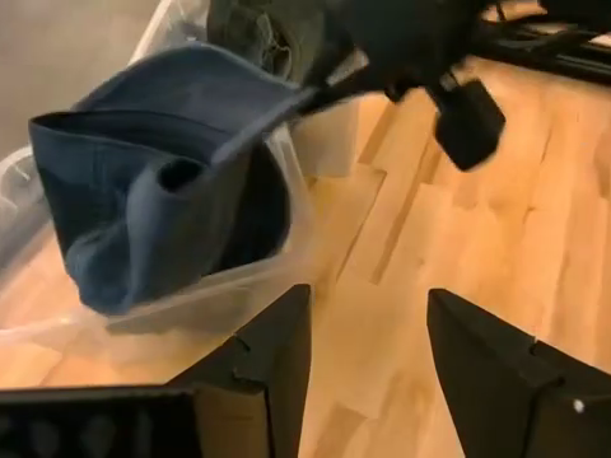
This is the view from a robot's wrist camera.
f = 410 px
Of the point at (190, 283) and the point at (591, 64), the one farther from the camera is the point at (591, 64).
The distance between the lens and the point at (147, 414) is four centimetres.
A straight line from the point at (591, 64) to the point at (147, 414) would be seventy-five centimetres long.
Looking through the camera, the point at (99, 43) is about two hundred twenty-six centimetres away.
